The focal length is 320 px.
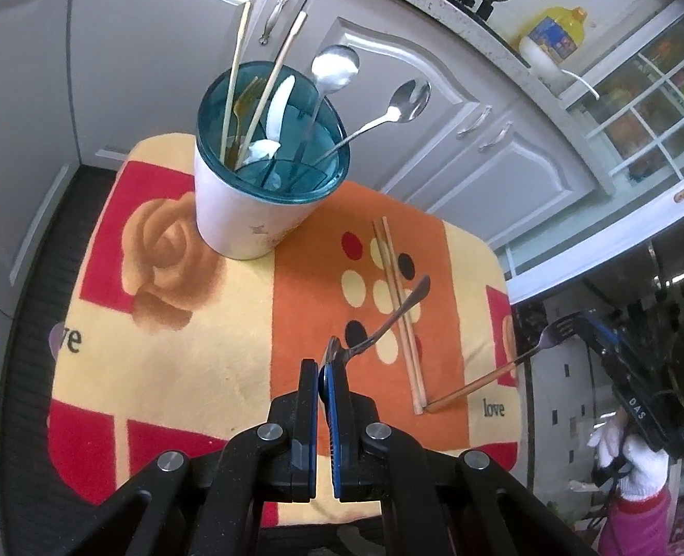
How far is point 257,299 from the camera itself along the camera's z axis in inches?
11.32

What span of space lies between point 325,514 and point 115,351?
0.233 metres

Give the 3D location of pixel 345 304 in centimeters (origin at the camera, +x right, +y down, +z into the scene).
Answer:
(0.4, 2.7, 33.4)

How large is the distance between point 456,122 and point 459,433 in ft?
1.938

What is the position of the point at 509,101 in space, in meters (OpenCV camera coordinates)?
(0.353, -0.369, 0.523)

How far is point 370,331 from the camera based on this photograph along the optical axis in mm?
336

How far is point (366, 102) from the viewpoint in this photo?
22.40 inches

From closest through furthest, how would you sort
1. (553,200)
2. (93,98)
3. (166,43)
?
1. (166,43)
2. (93,98)
3. (553,200)

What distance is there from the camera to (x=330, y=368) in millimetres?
110

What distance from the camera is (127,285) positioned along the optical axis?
22.9 cm

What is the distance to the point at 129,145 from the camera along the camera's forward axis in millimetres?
617

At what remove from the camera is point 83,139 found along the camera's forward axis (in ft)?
1.839

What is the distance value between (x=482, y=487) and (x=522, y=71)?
0.656 meters

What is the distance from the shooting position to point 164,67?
0.449m

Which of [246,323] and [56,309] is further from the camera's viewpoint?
[56,309]

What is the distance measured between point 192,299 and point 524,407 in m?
1.539

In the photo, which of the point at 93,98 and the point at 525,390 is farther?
the point at 525,390

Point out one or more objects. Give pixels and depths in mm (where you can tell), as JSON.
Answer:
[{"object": "teal insert", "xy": [267, 163], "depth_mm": 229}, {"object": "cloth-covered table", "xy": [200, 318], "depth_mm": 253}, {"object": "wooden-handled fork", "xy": [504, 365]}, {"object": "metal spoon", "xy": [391, 318]}]
